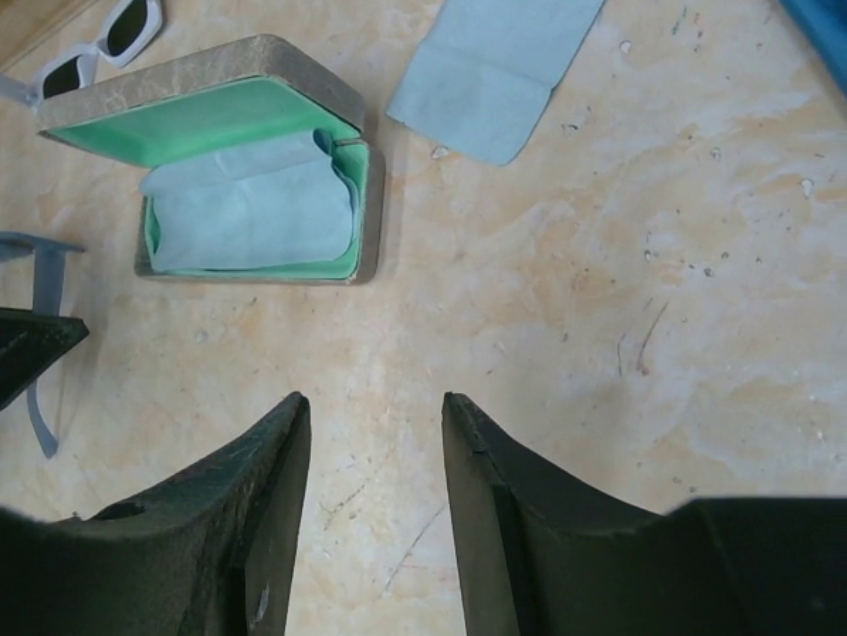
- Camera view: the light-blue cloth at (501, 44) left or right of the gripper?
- Confirmed: right.
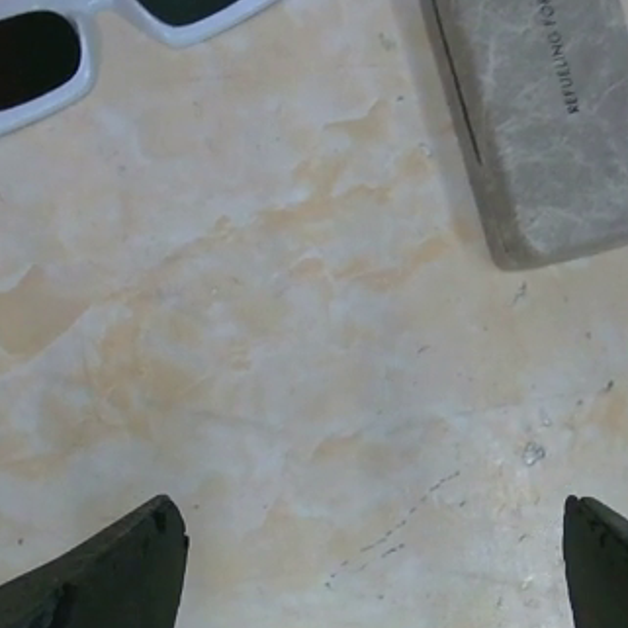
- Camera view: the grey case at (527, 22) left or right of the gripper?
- Confirmed: right.
